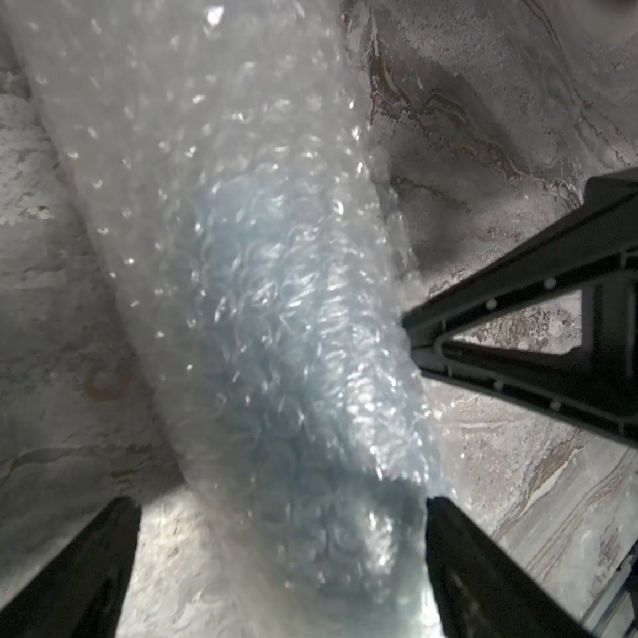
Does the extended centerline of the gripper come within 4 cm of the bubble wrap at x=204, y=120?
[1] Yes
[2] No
2
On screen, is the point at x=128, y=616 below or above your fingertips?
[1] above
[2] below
2
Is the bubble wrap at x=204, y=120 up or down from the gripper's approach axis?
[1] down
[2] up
2
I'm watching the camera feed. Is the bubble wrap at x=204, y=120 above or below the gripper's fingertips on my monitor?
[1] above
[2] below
1
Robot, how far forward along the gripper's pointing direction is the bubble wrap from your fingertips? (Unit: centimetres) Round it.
4 cm.
